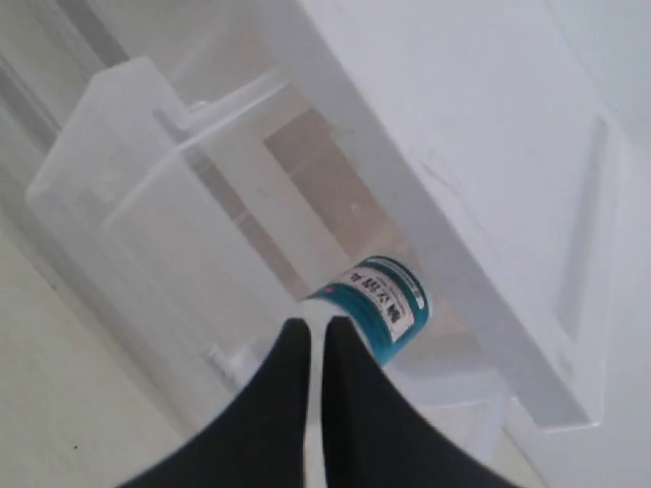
How much farther from the camera is the point at (626, 379) than the point at (72, 293)?
about 150 millimeters
What depth would a depth sensor at the camera report for the point at (47, 230)?
about 294 millimeters
How far is the point at (127, 400) from where the picture was taken?
about 288 millimeters
In this image, is the point at (135, 309) over 400 millimeters away from the camera? Reply YES or NO.
NO
For this image, determine the depth of the point at (148, 317).
about 305 millimeters
How far is the point at (148, 317) to the point at (648, 283)?
about 364 millimeters
